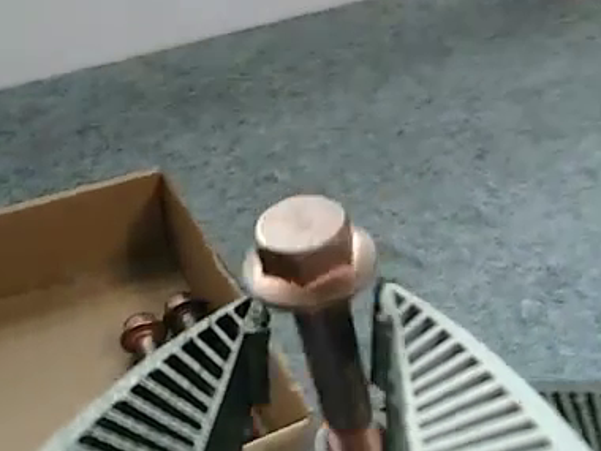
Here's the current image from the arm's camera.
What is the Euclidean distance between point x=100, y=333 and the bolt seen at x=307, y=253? 0.240 m
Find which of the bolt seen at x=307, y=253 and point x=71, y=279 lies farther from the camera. Point x=71, y=279
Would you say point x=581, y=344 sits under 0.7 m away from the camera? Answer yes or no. Yes
